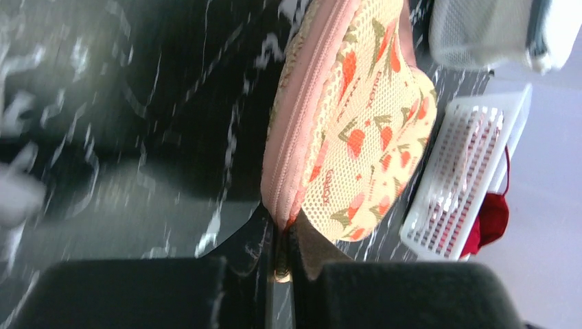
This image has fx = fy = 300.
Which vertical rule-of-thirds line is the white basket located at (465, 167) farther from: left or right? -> left
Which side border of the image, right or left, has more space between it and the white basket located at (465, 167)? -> left
